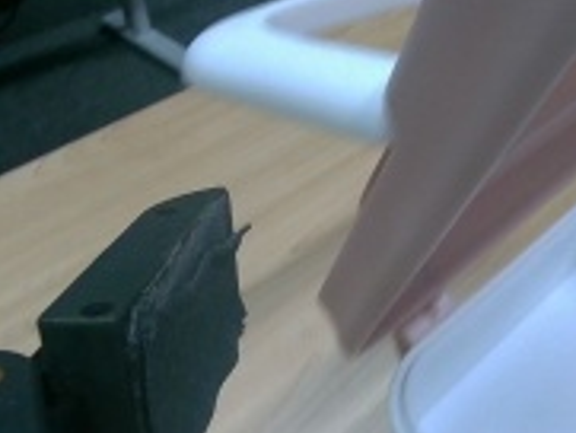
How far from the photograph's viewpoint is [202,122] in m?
0.50

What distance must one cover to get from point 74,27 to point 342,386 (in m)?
1.94

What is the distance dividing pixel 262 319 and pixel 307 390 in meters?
0.05

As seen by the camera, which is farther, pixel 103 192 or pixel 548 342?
pixel 103 192

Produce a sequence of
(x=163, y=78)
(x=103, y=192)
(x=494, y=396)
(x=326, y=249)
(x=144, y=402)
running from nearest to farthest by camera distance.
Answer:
(x=144, y=402)
(x=494, y=396)
(x=326, y=249)
(x=103, y=192)
(x=163, y=78)

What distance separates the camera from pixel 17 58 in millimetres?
1954

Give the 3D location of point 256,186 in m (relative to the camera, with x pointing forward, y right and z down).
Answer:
(0.447, -0.018, -0.019)

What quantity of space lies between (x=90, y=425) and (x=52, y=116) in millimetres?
1762

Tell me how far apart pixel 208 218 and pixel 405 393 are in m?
0.10

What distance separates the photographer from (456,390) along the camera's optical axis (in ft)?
0.65

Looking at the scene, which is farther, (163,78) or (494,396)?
(163,78)

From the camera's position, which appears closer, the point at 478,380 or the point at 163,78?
the point at 478,380

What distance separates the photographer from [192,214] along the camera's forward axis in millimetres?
97

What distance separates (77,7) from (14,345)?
1.96m

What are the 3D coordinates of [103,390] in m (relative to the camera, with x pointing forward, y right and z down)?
(0.077, -0.019, 0.018)

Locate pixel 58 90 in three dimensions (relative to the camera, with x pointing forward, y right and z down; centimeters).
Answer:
(183.0, -54.5, -30.3)

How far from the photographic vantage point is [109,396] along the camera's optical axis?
3.03 inches

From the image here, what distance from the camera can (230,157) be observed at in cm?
47.2

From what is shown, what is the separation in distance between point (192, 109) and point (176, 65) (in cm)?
136.1

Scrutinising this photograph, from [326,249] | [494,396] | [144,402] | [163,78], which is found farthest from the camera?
[163,78]

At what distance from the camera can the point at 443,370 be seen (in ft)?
0.63

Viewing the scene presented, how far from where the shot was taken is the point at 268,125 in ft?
1.63

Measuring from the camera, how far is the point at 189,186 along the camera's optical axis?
0.45 m
